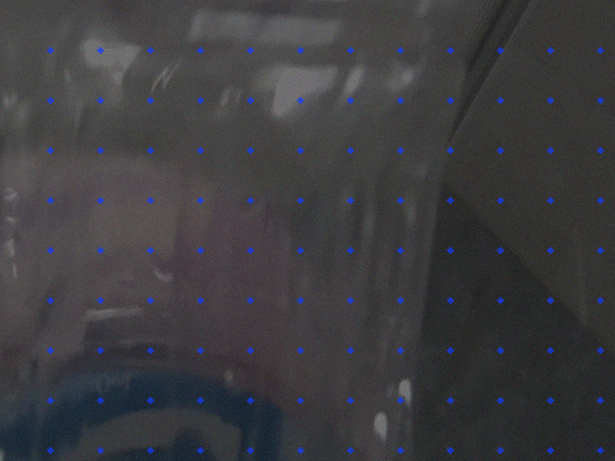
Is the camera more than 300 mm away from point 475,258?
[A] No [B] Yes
[B]
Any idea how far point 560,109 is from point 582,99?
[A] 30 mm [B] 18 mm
[A]
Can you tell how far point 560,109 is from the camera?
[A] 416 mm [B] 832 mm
[B]
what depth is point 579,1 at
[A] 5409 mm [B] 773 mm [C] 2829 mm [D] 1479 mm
[B]
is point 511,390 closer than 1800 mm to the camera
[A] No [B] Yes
[B]
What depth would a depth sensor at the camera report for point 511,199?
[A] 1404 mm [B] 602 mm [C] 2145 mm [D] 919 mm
[D]
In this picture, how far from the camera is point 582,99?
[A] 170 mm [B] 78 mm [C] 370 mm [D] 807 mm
[D]
